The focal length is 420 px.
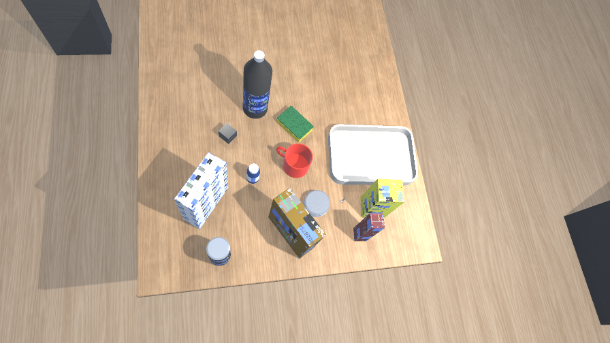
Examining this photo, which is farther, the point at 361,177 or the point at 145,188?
the point at 361,177

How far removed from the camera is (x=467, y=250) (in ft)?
7.475

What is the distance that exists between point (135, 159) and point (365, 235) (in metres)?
1.414

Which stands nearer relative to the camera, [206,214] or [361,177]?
[206,214]

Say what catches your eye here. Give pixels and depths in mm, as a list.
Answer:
- block [227,133]: 1404 mm
- sponge [295,124]: 1463 mm
- box [382,197]: 1241 mm

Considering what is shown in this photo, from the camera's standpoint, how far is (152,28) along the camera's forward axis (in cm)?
155.3

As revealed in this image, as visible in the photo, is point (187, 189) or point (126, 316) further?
point (126, 316)

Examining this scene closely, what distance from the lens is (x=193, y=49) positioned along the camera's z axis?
1.547m

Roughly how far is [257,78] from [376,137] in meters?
0.507

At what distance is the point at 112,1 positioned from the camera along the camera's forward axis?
2.500 metres

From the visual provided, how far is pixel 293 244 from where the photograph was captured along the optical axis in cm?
129.4

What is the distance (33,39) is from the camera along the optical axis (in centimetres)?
233.8

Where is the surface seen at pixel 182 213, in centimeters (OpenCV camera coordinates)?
(-35.8, 12.2, 123.2)

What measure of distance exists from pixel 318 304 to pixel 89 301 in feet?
3.482

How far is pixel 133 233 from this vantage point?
2053 mm

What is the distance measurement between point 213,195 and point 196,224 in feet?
0.357

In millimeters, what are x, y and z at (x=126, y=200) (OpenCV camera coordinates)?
(-889, 145, 2103)

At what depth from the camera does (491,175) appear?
2.466 metres
